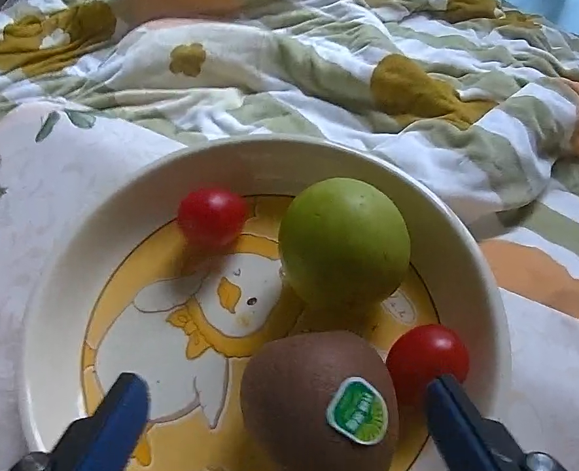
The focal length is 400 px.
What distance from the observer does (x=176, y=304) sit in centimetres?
17.9

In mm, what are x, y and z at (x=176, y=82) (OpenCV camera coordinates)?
(-179, -248, 597)

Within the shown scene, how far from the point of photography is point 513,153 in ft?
1.354

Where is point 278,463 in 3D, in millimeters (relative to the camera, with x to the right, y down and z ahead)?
(-3, 71, 112)

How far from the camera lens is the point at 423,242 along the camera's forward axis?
17.3 centimetres

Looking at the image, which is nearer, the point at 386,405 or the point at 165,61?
the point at 386,405

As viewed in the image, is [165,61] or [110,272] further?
[165,61]

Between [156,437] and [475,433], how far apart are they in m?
0.125

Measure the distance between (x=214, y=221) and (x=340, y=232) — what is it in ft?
0.209

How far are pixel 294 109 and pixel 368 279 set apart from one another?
1.483 feet

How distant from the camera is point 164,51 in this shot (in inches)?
23.76

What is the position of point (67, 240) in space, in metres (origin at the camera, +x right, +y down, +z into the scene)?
(-0.104, 0.000, 0.168)

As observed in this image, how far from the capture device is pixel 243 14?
705 mm

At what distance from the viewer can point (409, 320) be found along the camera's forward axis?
0.168m

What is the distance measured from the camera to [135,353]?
6.52 inches

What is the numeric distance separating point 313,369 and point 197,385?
2.54 inches

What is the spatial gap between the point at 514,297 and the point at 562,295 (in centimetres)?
18.1

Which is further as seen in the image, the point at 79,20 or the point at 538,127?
the point at 79,20

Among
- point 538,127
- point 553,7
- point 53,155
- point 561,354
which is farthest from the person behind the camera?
point 553,7

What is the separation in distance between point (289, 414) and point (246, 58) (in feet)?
1.899

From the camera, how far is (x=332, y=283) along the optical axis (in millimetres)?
145

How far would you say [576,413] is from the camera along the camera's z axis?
0.465 ft

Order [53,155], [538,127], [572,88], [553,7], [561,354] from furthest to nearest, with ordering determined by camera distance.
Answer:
[553,7], [572,88], [538,127], [53,155], [561,354]
